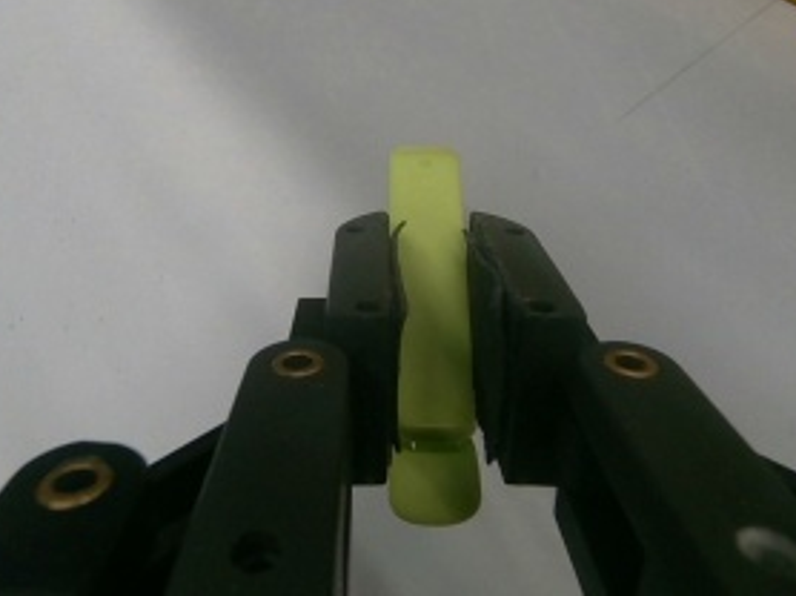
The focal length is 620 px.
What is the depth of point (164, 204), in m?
0.159
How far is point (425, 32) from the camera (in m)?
0.189
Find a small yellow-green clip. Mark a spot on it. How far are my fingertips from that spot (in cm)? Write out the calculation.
Where the fingertips would meet: at (429, 288), depth ≈ 11.2 cm
Small yellow-green clip: at (430, 285), depth ≈ 9.7 cm
Forward = object depth − fingertip depth = 9.7 − 11.2 = -1.5 cm
Right of the fingertips ≈ -0.1 cm
Down from the fingertips ≈ -0.1 cm
Straight-line distance = √(forward² + right² + down²) = √((-1.5)² + (-0.1)² + (-0.1)²) = 1.5 cm
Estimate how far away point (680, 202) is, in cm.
15.3
